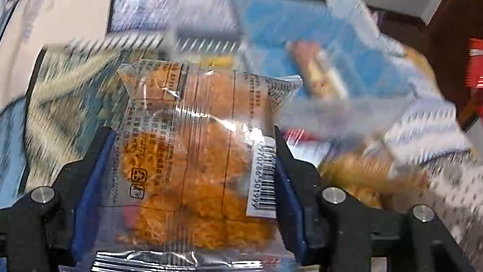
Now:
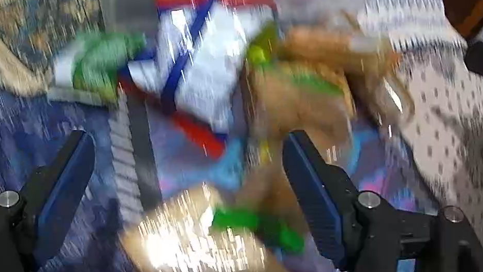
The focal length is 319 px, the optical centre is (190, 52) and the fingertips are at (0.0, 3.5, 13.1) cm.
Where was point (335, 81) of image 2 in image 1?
[371, 202]
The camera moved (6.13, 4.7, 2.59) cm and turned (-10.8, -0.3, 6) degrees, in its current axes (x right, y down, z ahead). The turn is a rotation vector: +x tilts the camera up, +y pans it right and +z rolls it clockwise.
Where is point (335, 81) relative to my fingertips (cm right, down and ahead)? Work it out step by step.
Same point in image 1: (371, 202)
Lens distortion: too large to triangulate
Estimated depth ≈ 20.6 cm
Right of the camera ≈ 10.1 cm
Down from the camera ≈ 2.0 cm
Offset = (right, down, depth) - fingertips = (10.1, 2.0, 20.6) - (0.0, 3.5, 13.1) = (10.1, -1.5, 7.5) cm
Between the fingers? no
